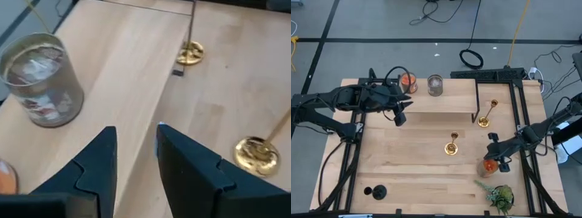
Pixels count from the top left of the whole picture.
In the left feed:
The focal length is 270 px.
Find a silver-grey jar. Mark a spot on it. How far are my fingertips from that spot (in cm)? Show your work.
Where the fingertips would meet: pixel (133, 134), depth ≈ 11.0 cm
Silver-grey jar: pixel (40, 81), depth ≈ 26.6 cm
Ahead = object depth - fingertip depth = 26.6 - 11.0 = 15.6 cm
Right of the fingertips ≈ -7.8 cm
Down from the fingertips ≈ -2.5 cm
Total distance = √(ahead² + right² + down²) = √(15.6² + (-7.8)² + (-2.5)²) = 17.6 cm
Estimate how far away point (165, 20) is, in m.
0.42
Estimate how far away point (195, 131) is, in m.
0.47
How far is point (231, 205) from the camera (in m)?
0.05
